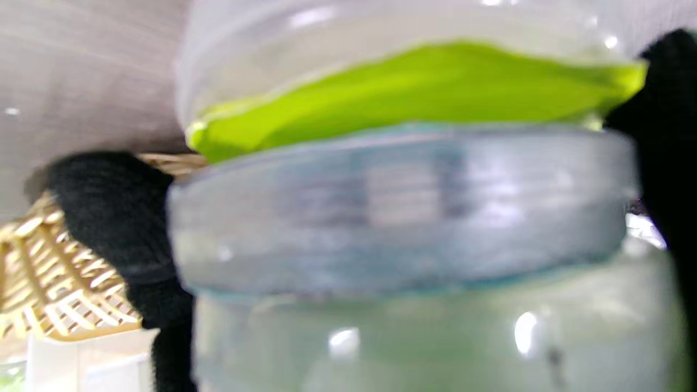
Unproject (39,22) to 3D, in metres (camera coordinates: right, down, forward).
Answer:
(-0.097, -0.052, 0.089)

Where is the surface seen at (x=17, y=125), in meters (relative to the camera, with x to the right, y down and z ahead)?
(-0.141, -0.028, 0.122)

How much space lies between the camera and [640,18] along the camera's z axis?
169 millimetres

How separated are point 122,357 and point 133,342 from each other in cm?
2.2

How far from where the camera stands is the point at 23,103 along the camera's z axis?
0.372 ft

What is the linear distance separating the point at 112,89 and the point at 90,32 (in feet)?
0.09

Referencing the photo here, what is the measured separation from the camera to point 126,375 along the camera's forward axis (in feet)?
1.38

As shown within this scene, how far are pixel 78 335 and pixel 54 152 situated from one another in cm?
15.0

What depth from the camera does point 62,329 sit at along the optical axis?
19.3 centimetres

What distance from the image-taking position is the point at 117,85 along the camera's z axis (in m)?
0.12

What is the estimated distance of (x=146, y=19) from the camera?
9.8 centimetres

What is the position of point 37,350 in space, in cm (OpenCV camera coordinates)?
(-41.0, 20.4, 37.6)

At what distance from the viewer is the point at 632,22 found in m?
0.17

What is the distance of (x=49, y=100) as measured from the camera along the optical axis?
0.379ft

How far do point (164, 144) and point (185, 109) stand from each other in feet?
0.13

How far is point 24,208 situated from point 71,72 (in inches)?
5.28

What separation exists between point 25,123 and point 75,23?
6.4 centimetres

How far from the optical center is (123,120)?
136 mm
